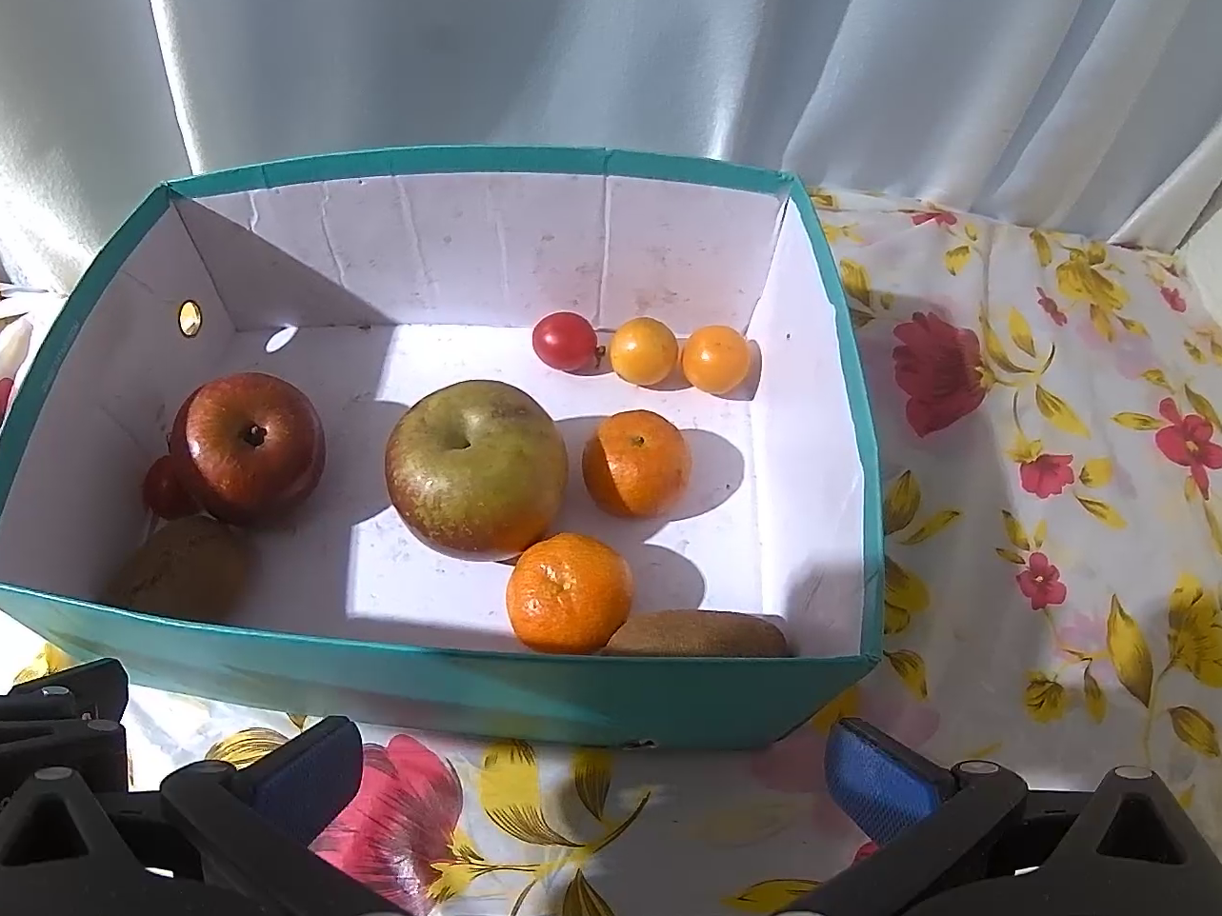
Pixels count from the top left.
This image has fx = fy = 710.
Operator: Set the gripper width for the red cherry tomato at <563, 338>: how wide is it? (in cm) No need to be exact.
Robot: 3 centimetres
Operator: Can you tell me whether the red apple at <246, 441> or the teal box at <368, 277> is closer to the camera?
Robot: the red apple
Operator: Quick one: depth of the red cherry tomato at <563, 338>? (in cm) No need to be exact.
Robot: 32 centimetres
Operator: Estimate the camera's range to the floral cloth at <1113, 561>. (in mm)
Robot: 296 millimetres
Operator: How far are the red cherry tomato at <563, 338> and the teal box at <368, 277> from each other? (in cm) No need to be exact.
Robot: 10 centimetres
